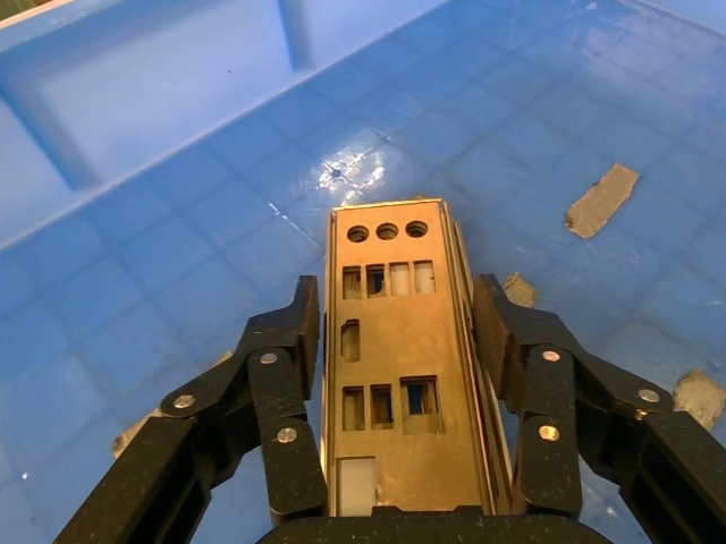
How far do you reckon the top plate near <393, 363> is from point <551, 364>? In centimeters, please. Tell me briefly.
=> Just about 5.1 cm.
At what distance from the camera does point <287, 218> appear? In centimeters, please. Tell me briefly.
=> Depth: 20.9 cm.
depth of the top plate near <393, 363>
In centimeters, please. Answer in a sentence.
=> The depth is 14.8 cm.
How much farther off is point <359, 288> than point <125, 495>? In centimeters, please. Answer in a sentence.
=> Point <359, 288> is farther by 9.0 cm.
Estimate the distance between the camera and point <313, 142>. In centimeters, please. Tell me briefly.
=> Roughly 23.4 cm from the viewpoint.
